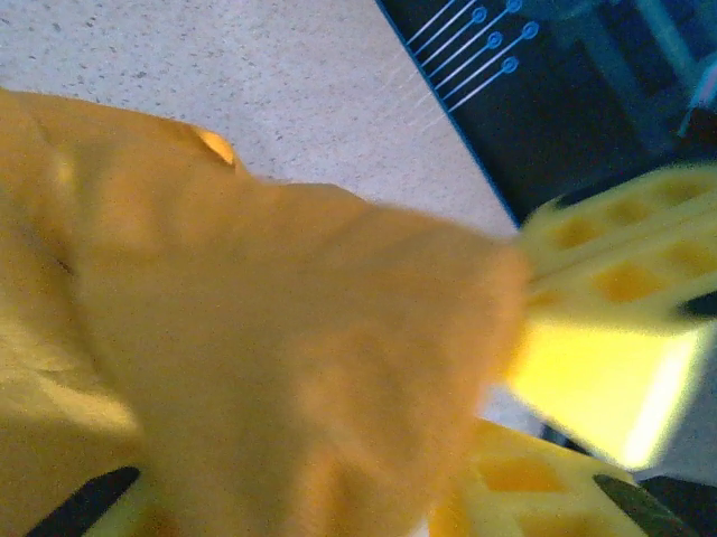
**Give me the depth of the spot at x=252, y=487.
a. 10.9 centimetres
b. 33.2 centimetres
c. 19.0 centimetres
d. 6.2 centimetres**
d.

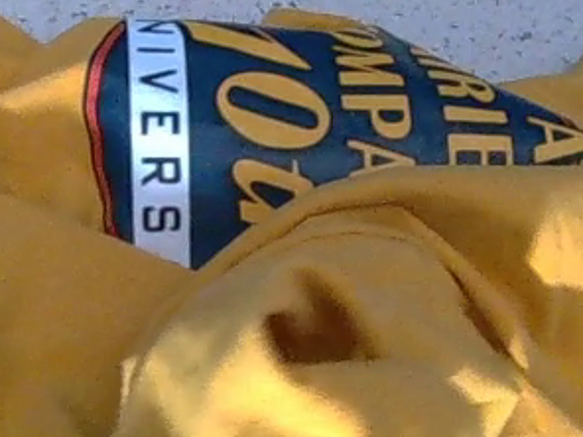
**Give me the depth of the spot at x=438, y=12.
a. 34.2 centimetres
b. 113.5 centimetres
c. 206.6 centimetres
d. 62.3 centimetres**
a.

